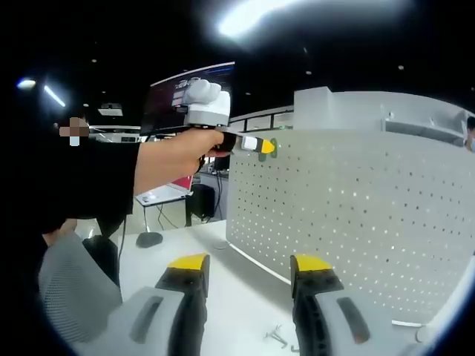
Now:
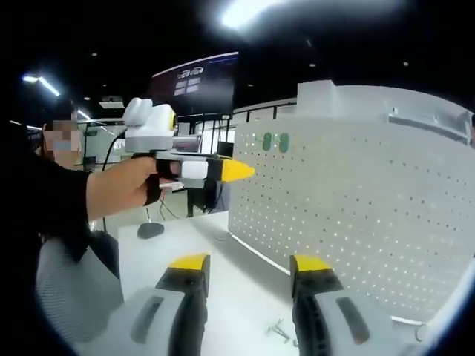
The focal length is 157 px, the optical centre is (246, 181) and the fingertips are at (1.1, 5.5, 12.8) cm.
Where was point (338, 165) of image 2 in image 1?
[333, 175]
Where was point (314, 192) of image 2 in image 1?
[309, 201]
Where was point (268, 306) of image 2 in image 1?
[265, 313]
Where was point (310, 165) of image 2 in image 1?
[306, 174]
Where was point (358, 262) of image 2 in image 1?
[354, 269]
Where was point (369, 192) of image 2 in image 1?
[363, 200]
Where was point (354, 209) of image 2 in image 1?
[348, 218]
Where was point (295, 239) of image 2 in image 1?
[291, 248]
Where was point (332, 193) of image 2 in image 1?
[327, 202]
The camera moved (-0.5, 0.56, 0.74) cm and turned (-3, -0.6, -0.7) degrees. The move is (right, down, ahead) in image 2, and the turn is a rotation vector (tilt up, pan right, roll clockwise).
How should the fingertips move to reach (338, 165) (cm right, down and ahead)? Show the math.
In image 1: (333, 175)
Lens distortion: too large to triangulate
Depth by eye ≈ 25.0 cm
Right of the camera ≈ 16.8 cm
Down from the camera ≈ -2.9 cm
From the fingertips = (right, down, depth) - fingertips = (16.8, -2.9, 25.0) - (1.1, 5.5, 12.8) = (15.7, -8.4, 12.2) cm
Between the fingers? no
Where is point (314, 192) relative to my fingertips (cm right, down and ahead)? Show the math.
In image 1: (309, 201)
Lens distortion: small
Without the rotation = (309, 201) rotated by (3, 0.6, 0.7) degrees = (310, 194)
Parallax in x = 310 - 314 = -4 px, too small to triangulate
Depth by eye ≈ 29.2 cm
Right of the camera ≈ 13.5 cm
Down from the camera ≈ 2.1 cm
From the fingertips = (right, down, depth) - fingertips = (13.5, 2.1, 29.2) - (1.1, 5.5, 12.8) = (12.4, -3.4, 16.4) cm
Between the fingers? no
